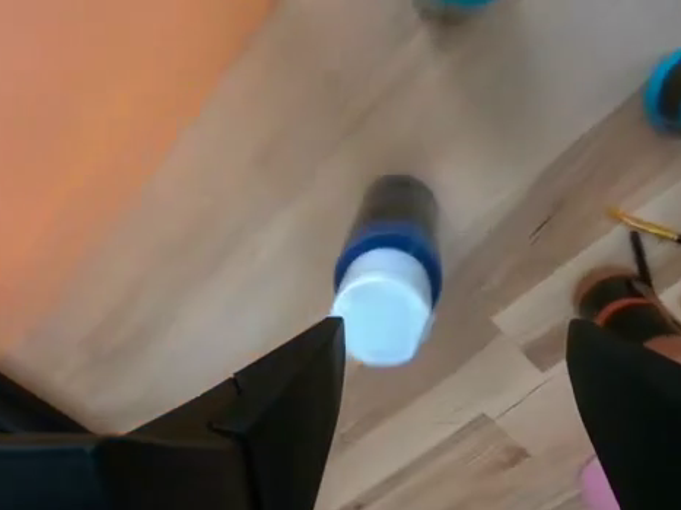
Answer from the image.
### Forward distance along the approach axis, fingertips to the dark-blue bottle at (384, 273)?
18 millimeters more.

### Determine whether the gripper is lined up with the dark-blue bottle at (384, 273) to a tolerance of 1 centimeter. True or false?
false

